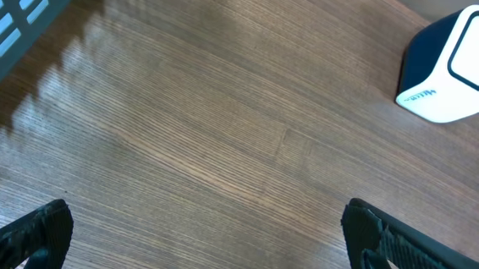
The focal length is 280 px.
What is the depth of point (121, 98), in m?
0.281
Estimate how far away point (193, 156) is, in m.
0.287
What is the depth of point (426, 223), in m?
0.344
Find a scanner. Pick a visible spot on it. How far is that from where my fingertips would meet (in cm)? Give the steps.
Where the fingertips would meet: pixel (206, 214), depth: about 9.5 cm
Scanner: pixel (445, 71), depth: about 32.3 cm
Forward = object depth - fingertip depth = 32.3 - 9.5 = 22.8 cm
Right of the fingertips: about 28.2 cm
Down from the fingertips: about -8.9 cm
Distance = sqrt(forward^2 + right^2 + down^2) = sqrt(22.8^2 + 28.2^2 + (-8.9)^2) = 37.3 cm
